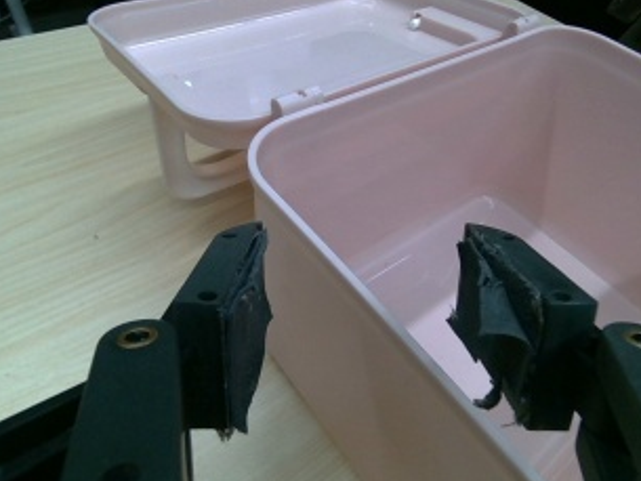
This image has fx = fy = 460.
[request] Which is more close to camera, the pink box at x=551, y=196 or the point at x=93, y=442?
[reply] The point at x=93, y=442.
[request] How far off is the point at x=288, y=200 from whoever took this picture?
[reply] 20.2 centimeters.
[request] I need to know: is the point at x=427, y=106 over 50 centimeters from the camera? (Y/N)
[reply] N.
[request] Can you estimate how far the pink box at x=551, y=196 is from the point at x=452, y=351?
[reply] 13.1 centimeters.
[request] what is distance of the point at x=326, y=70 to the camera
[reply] 27.6 centimeters.
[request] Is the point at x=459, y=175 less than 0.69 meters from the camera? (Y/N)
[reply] Y.
